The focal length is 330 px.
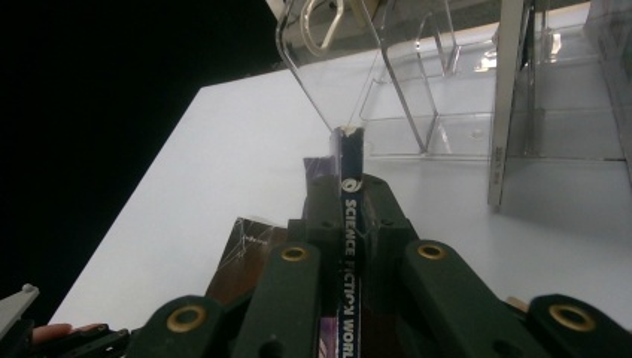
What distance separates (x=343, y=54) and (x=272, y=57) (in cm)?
136.6

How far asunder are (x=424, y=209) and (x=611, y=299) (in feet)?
0.391

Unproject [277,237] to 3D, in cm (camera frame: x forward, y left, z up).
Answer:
(31.2, 3.6, -5.6)

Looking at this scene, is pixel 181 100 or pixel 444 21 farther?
pixel 181 100

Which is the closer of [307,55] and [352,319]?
[352,319]

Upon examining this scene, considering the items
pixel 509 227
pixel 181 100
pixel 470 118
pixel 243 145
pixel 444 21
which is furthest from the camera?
pixel 181 100

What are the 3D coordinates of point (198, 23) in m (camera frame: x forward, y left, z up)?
(1.492, 0.541, 0.724)

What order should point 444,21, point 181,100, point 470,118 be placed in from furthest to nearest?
point 181,100, point 444,21, point 470,118

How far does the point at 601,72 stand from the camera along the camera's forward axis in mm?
247

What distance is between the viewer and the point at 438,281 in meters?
0.062

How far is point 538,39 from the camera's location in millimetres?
291

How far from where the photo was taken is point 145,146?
1.333 m

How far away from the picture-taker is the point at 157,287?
0.371 metres

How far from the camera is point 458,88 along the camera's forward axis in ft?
1.011

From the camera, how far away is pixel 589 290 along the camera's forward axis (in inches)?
7.18

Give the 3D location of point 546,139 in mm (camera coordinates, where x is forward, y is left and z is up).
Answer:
(238, -171, 30)

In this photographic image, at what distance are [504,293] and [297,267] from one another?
19.0 centimetres

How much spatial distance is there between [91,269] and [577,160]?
57.9 cm

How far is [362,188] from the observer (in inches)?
3.81

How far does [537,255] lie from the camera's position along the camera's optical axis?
0.204 metres

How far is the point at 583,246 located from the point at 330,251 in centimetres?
19.8

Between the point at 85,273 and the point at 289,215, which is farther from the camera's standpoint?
the point at 85,273
